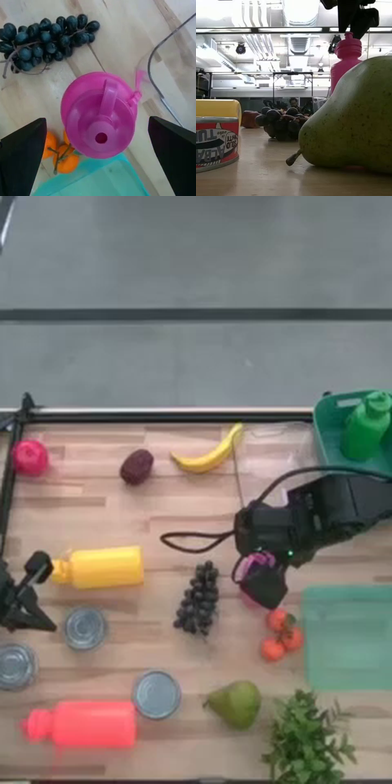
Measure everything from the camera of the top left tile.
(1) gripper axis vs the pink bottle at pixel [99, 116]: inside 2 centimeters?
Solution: Yes.
